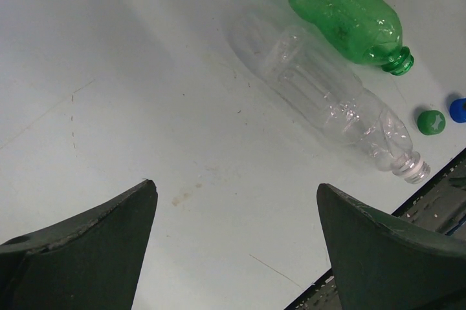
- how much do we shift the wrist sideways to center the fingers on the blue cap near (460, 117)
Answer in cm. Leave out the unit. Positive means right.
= +27.6
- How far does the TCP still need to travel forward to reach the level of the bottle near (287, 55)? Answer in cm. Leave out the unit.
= 20.1
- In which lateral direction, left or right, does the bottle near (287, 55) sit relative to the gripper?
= right
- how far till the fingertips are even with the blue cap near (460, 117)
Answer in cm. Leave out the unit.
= 16.9
